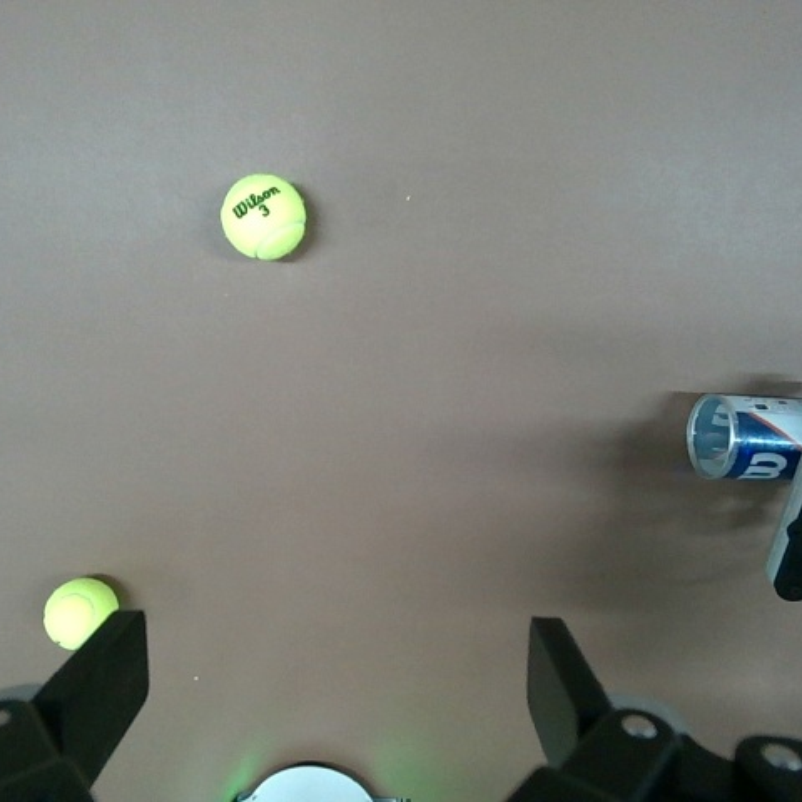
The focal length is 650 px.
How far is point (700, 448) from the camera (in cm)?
58.3
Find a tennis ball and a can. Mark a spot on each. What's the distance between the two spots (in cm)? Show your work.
Tennis ball: pixel (264, 216), depth ≈ 51.4 cm
Can: pixel (739, 435), depth ≈ 53.8 cm
Offset across the image ≈ 42.9 cm
Depth offset = 53.8 − 51.4 = 2.4 cm
Distance = √(offset across the image² + depth offset²) = √(42.9² + 2.4²) = 43.0 cm
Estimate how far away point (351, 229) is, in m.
0.574
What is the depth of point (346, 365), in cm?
60.2
